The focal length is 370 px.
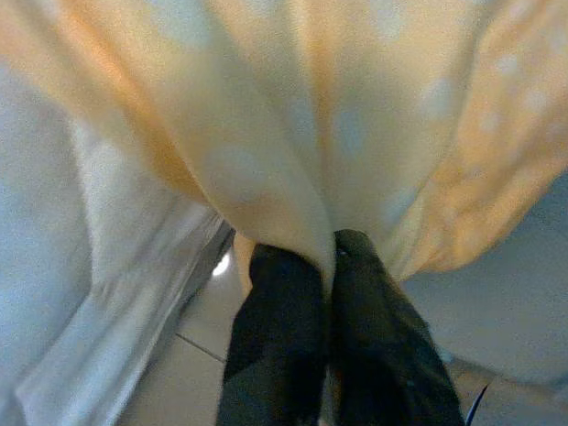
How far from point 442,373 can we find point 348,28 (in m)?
0.069

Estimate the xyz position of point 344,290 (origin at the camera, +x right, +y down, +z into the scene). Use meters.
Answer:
(0.011, 0.014, 0.065)

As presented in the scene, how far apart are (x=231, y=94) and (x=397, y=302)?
45 mm

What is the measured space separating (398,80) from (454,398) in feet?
0.217

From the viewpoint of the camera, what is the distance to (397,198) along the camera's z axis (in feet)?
0.319

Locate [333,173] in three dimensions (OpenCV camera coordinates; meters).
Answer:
(0.011, -0.008, 0.081)

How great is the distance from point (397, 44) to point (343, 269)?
0.173ft

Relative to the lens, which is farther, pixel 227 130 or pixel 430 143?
pixel 430 143

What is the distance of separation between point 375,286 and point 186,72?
4.8 centimetres

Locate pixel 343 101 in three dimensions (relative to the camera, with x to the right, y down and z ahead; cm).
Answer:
(1.3, -2.4, 8.1)

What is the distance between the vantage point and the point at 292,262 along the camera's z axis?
0.067 metres

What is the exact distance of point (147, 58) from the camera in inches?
2.42

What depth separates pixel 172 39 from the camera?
61 millimetres

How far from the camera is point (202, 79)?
0.061 meters

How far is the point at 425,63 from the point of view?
88 mm

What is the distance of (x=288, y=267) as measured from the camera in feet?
0.216

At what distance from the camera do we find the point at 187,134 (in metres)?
0.064

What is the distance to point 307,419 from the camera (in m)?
0.061

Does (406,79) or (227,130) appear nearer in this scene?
(227,130)

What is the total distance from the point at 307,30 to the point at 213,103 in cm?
2.8
